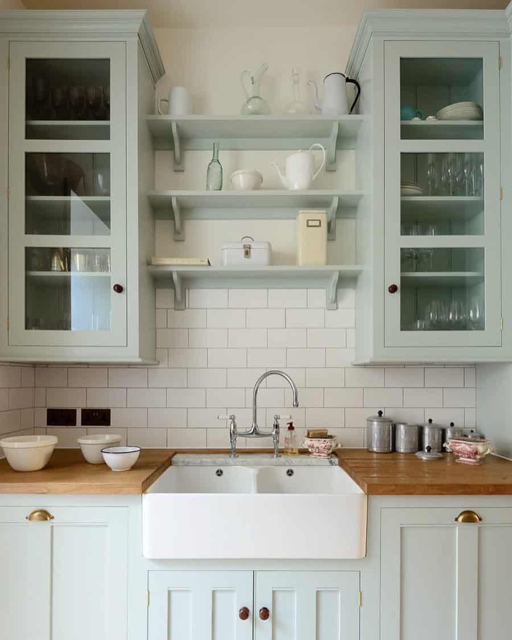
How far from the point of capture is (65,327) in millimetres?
2137

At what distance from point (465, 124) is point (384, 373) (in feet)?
3.68

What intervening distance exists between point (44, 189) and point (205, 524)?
1418mm

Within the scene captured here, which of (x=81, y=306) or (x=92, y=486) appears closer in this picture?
(x=92, y=486)

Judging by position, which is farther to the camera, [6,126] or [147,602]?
[6,126]

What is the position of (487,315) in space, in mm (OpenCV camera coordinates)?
(924, -18, 2164)

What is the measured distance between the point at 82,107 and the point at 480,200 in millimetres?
1646

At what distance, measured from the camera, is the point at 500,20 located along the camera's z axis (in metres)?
2.18

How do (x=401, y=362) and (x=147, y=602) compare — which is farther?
(x=401, y=362)

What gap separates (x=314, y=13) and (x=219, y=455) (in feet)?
6.78

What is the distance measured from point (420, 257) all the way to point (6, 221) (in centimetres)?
165

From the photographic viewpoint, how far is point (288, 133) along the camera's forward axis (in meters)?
2.46

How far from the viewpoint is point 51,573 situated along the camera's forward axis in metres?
1.80

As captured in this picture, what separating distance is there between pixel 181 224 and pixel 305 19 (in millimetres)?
1128

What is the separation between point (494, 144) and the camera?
2.18 m

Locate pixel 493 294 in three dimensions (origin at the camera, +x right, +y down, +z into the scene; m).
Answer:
(0.95, -0.10, 2.16)

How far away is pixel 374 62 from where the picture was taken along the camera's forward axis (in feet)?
7.16

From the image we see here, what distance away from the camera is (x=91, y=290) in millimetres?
2146

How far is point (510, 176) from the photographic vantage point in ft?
7.16

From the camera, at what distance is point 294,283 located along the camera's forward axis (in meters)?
2.52

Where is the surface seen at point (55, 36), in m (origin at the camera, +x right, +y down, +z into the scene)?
(-0.80, -1.13, 2.16)
